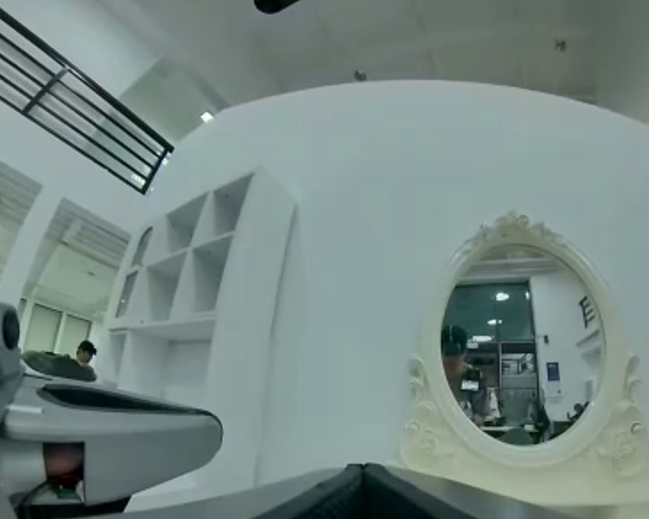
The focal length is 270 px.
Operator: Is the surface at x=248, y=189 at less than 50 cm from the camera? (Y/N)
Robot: N
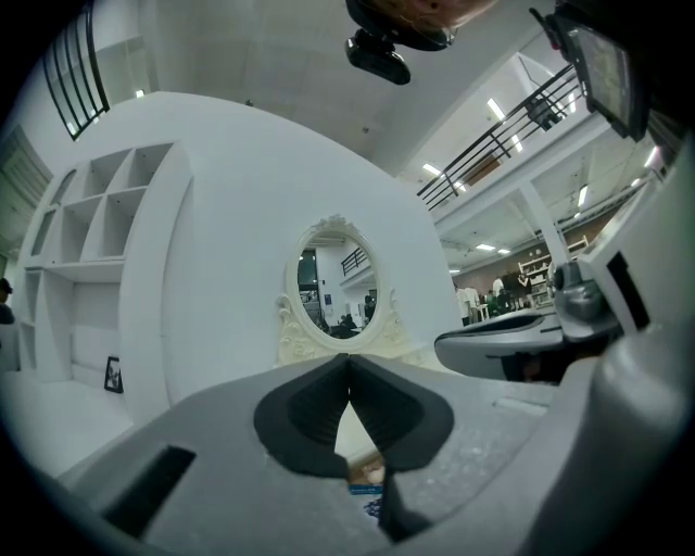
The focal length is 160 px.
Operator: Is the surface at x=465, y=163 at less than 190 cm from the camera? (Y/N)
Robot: N
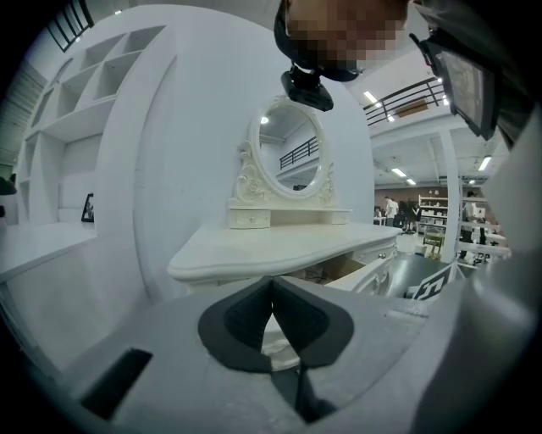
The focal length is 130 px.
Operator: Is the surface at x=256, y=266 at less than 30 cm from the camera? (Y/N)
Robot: Y
